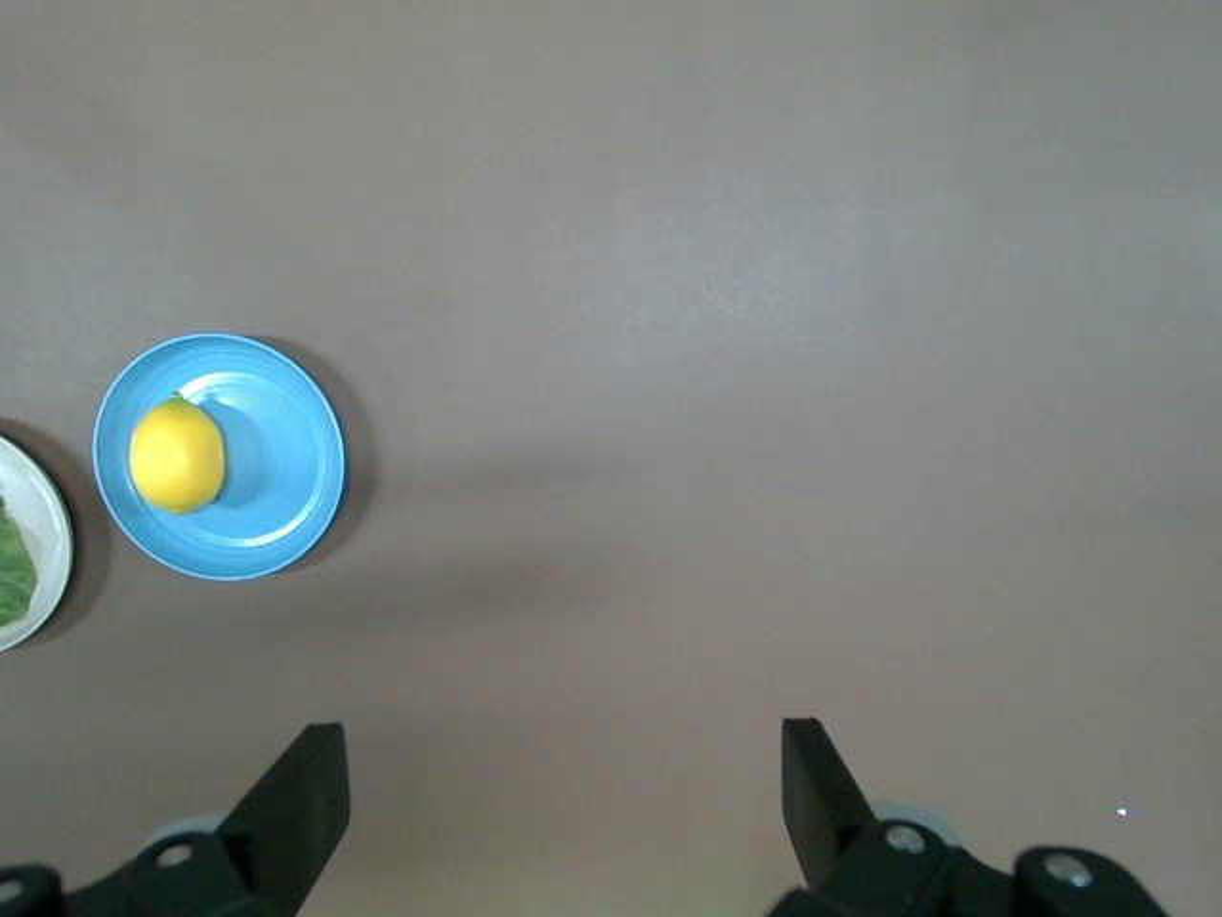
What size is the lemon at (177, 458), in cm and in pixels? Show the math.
Actual span ≈ 7.4 cm
Endpoints: (140, 421), (214, 495)
Span in pixels = √((214 - 140)² + (495 - 421)²) = 105 px
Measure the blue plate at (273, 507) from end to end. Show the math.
Actual span ≈ 19.9 cm
Endpoints: (94, 457), (344, 457)
Span in pixels = 344 - 94 = 250 px
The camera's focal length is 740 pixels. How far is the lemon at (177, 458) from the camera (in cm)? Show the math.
Depth = focal length · actual span / span in pixels = 740 · 7.4 / 105 = 52.2 cm
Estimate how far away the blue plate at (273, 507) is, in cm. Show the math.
Depth = focal length · actual span / span in pixels = 740 · 19.9 / 250 = 58.9 cm
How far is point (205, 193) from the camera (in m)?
0.578
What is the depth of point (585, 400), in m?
0.604
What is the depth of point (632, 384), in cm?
60.2
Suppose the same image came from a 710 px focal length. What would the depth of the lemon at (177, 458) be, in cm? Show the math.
Depth = focal length · actual span / span in pixels = 710 · 7.4 / 105 = 50.0 cm
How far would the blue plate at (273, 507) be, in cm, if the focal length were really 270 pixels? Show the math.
Depth = focal length · actual span / span in pixels = 270 · 19.9 / 250 = 21.5 cm
